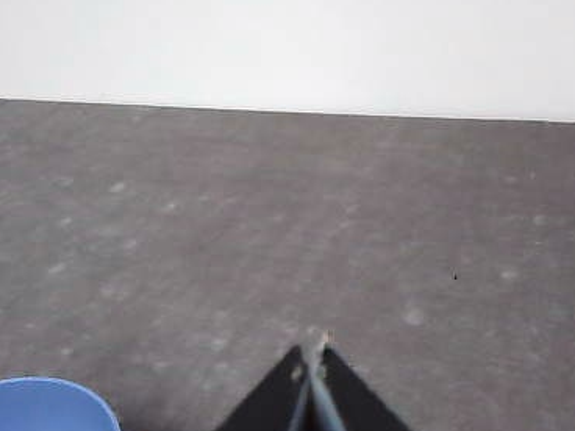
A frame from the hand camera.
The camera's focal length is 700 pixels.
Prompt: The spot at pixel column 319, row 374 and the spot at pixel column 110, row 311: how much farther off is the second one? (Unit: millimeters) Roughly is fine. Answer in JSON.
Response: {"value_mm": 455}

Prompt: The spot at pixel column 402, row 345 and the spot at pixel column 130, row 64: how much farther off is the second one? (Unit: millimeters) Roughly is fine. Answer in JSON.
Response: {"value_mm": 416}

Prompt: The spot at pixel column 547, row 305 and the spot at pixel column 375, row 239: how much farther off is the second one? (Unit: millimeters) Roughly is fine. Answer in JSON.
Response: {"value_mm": 99}

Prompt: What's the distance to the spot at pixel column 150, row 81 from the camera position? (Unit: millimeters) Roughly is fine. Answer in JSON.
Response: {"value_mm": 915}

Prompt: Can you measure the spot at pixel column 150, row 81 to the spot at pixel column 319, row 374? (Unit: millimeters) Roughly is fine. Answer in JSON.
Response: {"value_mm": 843}

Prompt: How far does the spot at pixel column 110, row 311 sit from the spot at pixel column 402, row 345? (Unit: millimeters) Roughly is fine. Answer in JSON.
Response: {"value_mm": 237}

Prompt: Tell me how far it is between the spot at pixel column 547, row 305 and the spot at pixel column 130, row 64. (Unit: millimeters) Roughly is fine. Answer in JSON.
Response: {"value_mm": 616}

